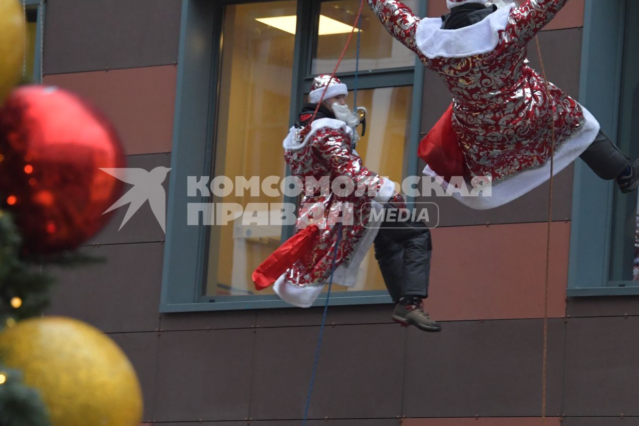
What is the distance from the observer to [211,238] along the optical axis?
22872 millimetres

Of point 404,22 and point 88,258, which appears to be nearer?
point 88,258

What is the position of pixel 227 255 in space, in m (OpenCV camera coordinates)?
(-0.66, 0.30, 22.78)

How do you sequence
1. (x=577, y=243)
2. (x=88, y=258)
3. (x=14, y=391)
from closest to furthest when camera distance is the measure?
(x=14, y=391) < (x=88, y=258) < (x=577, y=243)

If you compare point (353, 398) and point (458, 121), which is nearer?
point (458, 121)

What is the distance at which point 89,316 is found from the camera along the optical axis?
2268cm

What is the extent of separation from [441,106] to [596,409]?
2.82 meters

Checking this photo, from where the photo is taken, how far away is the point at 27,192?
7.89m

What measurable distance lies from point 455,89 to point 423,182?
186 inches

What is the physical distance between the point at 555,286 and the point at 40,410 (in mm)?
12517

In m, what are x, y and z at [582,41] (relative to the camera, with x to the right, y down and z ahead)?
(1.65, -1.07, 19.86)

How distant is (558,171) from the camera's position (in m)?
17.5

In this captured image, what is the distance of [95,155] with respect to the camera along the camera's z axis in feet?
26.1

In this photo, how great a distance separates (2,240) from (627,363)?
11368mm

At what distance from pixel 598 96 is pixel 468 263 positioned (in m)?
1.38

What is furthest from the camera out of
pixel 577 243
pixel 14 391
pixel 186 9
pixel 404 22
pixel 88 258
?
pixel 186 9

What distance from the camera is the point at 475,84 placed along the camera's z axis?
16.0 metres

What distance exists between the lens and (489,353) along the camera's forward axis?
65.1 feet

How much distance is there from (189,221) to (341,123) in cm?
487

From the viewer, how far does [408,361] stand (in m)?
20.3

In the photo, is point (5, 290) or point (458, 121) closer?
point (5, 290)

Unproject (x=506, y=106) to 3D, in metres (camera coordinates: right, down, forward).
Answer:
(0.96, -0.54, 16.25)

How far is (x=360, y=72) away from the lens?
2207cm
